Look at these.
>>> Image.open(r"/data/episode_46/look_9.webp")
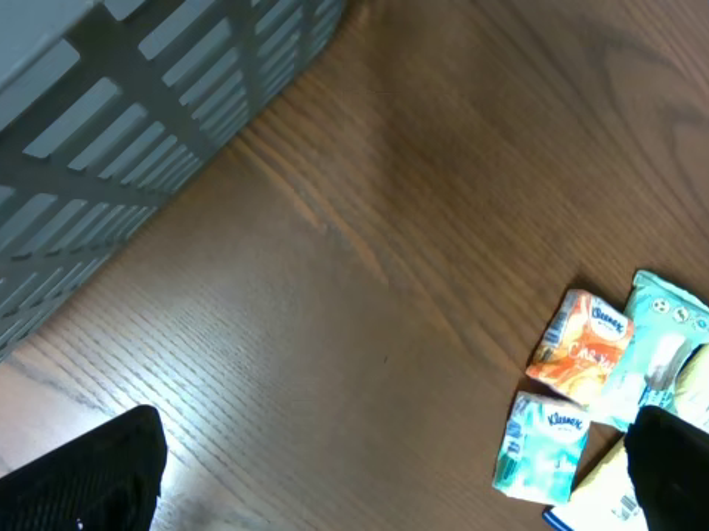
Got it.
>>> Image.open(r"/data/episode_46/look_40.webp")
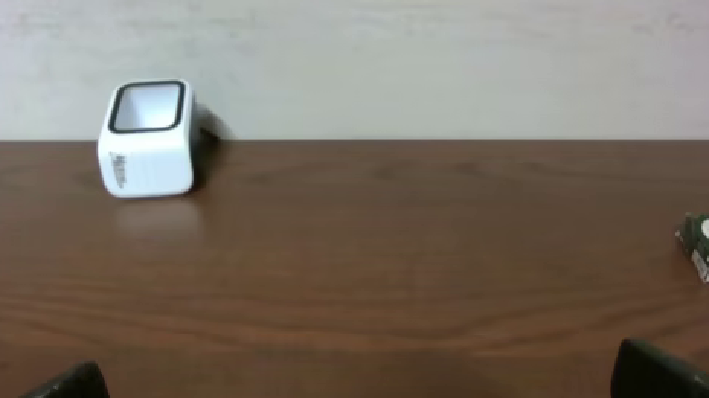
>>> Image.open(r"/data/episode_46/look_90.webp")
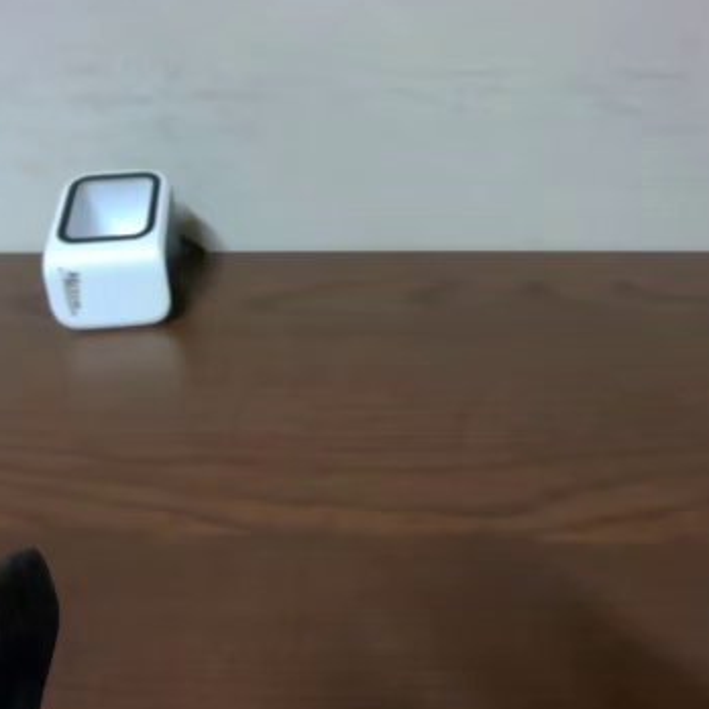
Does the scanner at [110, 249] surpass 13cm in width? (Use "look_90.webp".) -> nope
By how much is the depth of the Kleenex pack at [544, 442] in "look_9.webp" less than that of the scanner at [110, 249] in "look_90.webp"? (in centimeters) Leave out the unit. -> 12.9
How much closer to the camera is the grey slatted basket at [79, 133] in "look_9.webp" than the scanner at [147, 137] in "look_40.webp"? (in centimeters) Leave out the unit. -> 33.3
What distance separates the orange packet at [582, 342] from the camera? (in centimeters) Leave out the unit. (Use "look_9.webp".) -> 34.1
